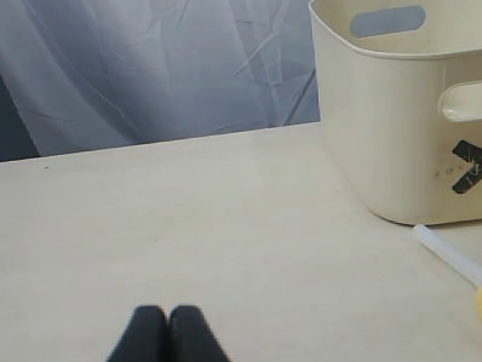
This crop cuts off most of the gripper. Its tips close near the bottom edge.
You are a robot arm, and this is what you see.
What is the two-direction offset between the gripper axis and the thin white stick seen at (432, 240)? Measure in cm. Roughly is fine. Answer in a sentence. To line the gripper up with the thin white stick seen at (432, 240) in its own frame, it should move 20cm to the right and 12cm down.
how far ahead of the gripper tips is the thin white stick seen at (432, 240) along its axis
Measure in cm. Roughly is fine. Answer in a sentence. The thin white stick seen at (432, 240) lies ahead of the gripper tips, along the gripper axis, by 31cm.
